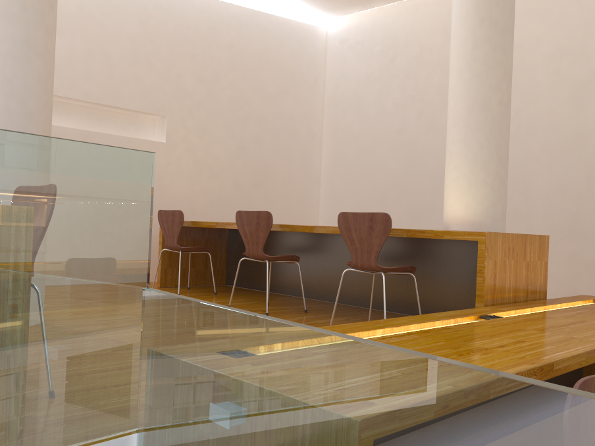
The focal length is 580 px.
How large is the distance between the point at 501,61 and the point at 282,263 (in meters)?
2.42

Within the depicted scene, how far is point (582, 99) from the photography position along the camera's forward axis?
509cm

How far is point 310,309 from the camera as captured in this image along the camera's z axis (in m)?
4.24

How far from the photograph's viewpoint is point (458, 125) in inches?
157

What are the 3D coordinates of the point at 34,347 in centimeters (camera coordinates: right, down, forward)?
(-62, 30, 139)

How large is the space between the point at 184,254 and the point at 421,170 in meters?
2.68

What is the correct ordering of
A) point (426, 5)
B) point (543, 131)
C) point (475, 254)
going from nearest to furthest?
1. point (475, 254)
2. point (543, 131)
3. point (426, 5)

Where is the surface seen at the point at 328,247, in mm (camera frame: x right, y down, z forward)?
(254, 196, 4743)

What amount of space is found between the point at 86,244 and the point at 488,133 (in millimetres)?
3101

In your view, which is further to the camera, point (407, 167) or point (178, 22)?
point (407, 167)

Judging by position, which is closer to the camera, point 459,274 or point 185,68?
point 459,274

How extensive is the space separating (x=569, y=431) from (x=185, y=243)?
193 inches

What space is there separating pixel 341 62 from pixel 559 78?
2.75 m

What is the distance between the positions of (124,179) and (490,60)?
10.2 feet

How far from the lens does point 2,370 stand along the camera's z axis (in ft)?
4.38

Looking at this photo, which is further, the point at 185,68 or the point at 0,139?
the point at 185,68

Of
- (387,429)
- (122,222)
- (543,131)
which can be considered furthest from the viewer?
(543,131)

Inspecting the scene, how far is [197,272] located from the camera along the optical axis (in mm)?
5491

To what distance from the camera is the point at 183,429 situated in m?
1.40

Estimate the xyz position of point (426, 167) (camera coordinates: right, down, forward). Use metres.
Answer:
(1.38, -0.59, 6.23)

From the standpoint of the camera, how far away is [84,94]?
5237 millimetres

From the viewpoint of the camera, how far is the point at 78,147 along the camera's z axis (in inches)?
57.4

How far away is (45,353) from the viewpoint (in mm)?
1410
